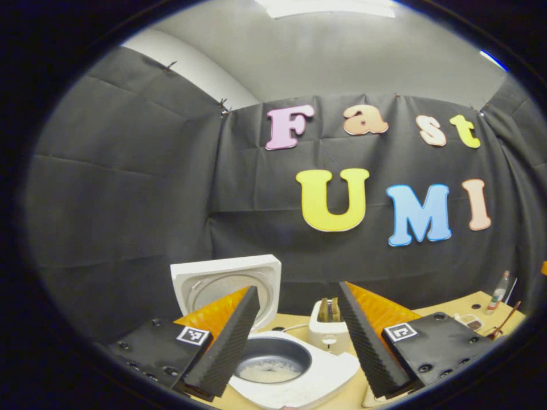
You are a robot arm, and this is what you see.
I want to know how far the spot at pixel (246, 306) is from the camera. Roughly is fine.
About 11 cm.
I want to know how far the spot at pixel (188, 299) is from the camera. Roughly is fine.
About 30 cm.
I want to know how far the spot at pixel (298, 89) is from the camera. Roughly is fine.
About 233 cm.
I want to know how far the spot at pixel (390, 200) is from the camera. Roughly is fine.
About 72 cm.
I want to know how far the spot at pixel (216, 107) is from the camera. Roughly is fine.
About 110 cm.
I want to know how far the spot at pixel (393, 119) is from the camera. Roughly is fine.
About 76 cm.
